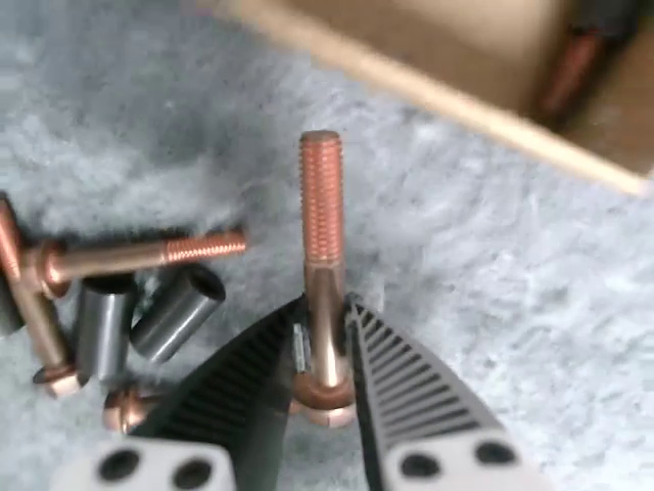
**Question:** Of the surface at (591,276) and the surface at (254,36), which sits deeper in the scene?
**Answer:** the surface at (591,276)

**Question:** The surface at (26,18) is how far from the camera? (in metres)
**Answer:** about 0.137 m

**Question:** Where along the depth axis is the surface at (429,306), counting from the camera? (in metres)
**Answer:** about 0.179 m

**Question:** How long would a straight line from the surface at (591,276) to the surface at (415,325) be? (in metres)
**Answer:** about 0.071 m

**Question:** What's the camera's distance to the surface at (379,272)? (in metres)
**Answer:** about 0.173 m

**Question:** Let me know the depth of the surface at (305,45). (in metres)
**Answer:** about 0.101 m

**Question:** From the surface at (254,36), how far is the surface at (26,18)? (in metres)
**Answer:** about 0.068 m

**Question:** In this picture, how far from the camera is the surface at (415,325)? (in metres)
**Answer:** about 0.181 m

